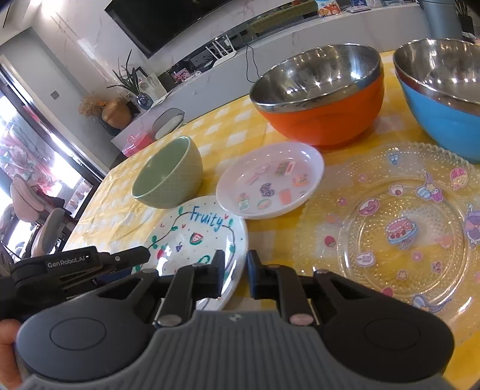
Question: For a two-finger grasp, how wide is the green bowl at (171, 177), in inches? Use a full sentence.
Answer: From the image, the width of the green bowl at (171, 177) is estimated at 3.3 inches.

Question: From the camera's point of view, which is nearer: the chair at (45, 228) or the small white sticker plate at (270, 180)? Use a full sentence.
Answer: Depth-wise, of the chair at (45, 228) and the small white sticker plate at (270, 180), the nearer is the small white sticker plate.

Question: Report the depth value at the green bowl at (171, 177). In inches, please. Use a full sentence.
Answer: Relative to the camera, the green bowl at (171, 177) sits at a depth of 8.4 inches.

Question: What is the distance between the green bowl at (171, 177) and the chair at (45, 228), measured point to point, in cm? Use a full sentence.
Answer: Measured in 3D, the distance from the green bowl at (171, 177) to the chair at (45, 228) is 150.5 centimeters.

